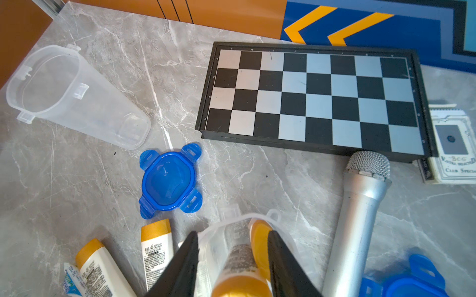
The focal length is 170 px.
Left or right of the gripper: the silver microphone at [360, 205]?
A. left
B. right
B
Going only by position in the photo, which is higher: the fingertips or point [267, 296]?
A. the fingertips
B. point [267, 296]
A
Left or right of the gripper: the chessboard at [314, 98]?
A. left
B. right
B
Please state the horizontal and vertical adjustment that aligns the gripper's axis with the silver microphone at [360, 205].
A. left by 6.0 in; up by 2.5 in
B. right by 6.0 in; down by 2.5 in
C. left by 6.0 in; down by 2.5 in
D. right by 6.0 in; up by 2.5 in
B
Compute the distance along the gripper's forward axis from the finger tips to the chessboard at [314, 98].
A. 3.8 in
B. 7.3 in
B
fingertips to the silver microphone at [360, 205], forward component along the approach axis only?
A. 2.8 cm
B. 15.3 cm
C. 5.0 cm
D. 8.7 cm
D
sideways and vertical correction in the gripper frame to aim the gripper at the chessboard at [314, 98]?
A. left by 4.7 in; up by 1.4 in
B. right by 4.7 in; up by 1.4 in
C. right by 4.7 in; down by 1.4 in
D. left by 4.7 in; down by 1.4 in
B
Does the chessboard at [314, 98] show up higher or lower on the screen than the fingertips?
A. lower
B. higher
B
